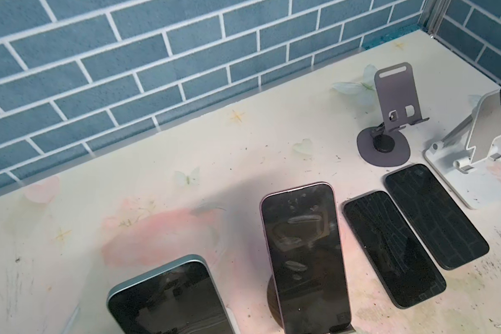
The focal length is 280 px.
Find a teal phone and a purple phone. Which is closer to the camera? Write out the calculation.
Teal phone: at (176, 331), depth ≈ 21.4 cm
Purple phone: at (306, 262), depth ≈ 26.8 cm
Compare the depths: 21.4 < 26.8
Closer to the camera: teal phone
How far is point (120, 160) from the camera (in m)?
0.458
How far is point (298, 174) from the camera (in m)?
0.435
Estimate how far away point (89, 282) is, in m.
0.365
